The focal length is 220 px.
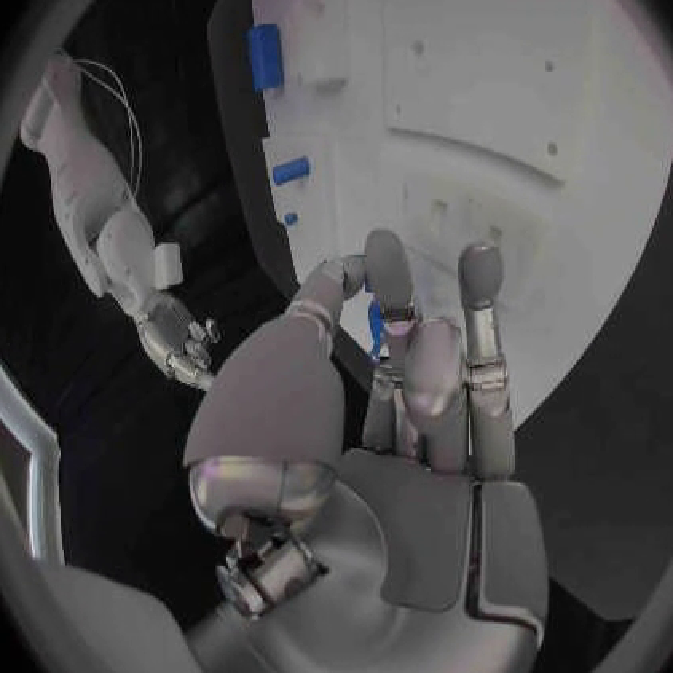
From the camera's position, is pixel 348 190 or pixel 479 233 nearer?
pixel 479 233

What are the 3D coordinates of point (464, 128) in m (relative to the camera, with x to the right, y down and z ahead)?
(0.063, -0.086, 0.080)

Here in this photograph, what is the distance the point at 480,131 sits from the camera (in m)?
0.074

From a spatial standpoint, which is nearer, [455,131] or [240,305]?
[455,131]

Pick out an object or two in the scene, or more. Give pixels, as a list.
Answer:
- board (578, 136)

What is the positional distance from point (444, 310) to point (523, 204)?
0.285 feet

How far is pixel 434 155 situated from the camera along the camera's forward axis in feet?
0.341

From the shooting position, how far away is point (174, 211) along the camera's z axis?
0.854 metres

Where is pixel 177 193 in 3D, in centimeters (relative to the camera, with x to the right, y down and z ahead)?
(-76.9, -52.8, 80.6)

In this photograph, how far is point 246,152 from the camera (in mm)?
342

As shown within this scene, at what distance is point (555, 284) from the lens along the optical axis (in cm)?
8.0

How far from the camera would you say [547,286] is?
0.275 feet

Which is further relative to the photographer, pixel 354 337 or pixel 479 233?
pixel 354 337

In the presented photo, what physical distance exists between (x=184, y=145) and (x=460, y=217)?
1.106 meters

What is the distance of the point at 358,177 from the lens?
0.160 m

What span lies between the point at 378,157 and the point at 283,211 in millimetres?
192

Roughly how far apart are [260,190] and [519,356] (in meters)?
0.432

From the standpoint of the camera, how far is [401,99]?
98mm
